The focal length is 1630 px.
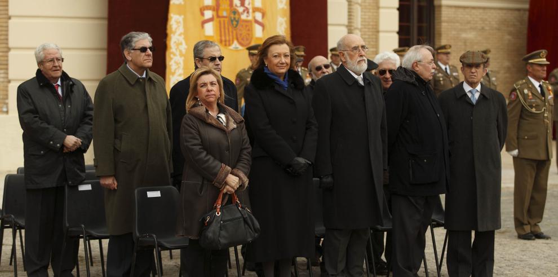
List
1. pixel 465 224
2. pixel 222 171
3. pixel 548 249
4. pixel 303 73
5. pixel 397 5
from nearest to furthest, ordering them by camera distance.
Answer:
pixel 222 171, pixel 465 224, pixel 548 249, pixel 303 73, pixel 397 5

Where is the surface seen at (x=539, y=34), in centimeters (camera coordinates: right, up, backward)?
(624, 250, -3901)

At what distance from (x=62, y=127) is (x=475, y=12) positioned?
2679 cm

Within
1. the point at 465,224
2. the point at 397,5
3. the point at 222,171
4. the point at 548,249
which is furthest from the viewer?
the point at 397,5

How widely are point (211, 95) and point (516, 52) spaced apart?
96.9 ft

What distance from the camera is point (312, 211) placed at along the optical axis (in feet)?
39.7

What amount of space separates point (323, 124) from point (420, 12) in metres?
26.0

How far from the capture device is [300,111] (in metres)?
11.9

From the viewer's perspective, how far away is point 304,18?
26.1 m

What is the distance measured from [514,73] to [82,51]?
17473 mm

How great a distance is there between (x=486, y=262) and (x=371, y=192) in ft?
4.54

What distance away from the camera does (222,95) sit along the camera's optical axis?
11461mm

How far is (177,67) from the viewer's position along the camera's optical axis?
24.4m

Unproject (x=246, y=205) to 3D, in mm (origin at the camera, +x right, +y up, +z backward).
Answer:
(-225, -461, -11258)

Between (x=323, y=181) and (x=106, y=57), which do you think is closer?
(x=323, y=181)

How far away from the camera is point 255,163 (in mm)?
11808

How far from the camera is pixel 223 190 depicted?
431 inches

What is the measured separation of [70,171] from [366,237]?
2.38 metres

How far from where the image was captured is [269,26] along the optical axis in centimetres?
2536

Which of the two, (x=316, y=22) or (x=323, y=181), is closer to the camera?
(x=323, y=181)

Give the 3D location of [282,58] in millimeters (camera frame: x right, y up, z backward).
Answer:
(23, 585, -11883)

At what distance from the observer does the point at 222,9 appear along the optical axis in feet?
80.7

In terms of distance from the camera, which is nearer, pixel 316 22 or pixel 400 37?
pixel 316 22
